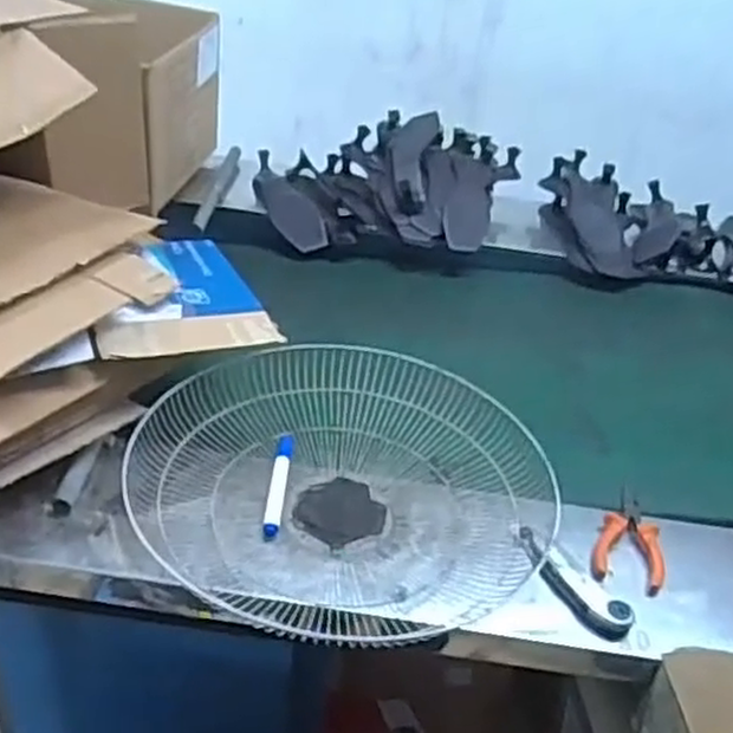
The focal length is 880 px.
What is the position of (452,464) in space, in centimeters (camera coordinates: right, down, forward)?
(9.5, 11.1, 99.3)

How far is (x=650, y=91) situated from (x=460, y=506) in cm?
161.6

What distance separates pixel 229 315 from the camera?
1.016 metres

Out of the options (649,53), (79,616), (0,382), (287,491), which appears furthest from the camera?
(649,53)

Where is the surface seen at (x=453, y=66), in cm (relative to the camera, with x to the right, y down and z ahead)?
(20.5, -71.4, 217.6)

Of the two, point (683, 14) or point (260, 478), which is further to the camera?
point (683, 14)

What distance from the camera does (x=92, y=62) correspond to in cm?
118.2

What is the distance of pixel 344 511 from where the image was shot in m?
0.933

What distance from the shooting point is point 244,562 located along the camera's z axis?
855mm

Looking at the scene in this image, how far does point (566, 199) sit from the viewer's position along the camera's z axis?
1531 mm

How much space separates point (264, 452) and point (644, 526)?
0.420 m

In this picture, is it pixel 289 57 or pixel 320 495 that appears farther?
pixel 289 57

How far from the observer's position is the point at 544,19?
2132 mm

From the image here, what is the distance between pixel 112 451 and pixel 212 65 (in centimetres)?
74.3

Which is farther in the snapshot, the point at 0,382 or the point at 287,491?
the point at 287,491

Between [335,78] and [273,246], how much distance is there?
1.004m

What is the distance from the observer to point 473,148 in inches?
60.49

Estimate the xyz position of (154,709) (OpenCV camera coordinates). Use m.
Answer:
(-0.271, 0.439, 1.091)

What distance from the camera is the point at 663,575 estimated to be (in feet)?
2.996

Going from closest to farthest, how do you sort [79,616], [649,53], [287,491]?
[287,491] → [79,616] → [649,53]

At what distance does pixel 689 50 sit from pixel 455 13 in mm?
583

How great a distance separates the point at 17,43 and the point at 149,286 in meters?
0.373

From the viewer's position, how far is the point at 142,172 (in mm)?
1299
